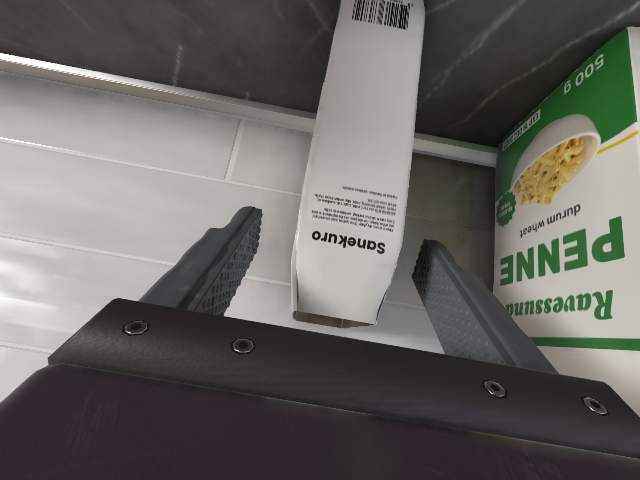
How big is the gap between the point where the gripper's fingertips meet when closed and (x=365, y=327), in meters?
0.104

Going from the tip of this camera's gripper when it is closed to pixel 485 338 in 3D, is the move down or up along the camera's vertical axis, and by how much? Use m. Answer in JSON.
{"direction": "down", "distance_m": 0.028}

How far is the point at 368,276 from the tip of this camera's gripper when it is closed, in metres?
0.047

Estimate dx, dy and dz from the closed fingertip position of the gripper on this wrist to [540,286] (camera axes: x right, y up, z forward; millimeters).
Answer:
(122, -26, 22)

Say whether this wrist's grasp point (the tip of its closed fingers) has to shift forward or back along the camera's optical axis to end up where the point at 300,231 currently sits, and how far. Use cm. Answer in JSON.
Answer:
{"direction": "back", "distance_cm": 4.2}

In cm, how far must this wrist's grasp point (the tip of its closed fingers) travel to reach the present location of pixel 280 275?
9.6

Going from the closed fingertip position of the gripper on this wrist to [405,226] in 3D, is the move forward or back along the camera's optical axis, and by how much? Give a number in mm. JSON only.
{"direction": "forward", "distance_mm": 102}

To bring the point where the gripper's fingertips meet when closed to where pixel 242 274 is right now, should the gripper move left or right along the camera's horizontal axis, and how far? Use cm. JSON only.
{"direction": "left", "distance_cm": 4.4}

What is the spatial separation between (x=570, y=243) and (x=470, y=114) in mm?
125

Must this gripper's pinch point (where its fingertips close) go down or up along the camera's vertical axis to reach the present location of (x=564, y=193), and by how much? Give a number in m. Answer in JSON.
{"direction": "up", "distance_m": 0.029}

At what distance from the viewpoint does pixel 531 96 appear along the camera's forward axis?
23.7 centimetres

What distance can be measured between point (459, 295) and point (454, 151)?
20.7cm

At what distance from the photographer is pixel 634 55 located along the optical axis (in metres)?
0.174

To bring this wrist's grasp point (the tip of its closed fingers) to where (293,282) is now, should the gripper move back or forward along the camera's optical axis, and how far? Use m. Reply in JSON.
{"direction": "back", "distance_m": 0.039}

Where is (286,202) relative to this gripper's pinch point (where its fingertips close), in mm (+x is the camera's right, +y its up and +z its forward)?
(-38, 33, 100)

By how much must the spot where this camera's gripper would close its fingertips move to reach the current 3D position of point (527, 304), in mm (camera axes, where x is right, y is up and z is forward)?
(119, -38, 30)

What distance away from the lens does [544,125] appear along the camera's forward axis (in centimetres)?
23.1

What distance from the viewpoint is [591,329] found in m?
0.167

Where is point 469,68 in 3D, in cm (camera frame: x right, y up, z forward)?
(9.7, 11.1, 22.3)

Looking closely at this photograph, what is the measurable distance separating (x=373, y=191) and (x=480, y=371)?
9.2cm
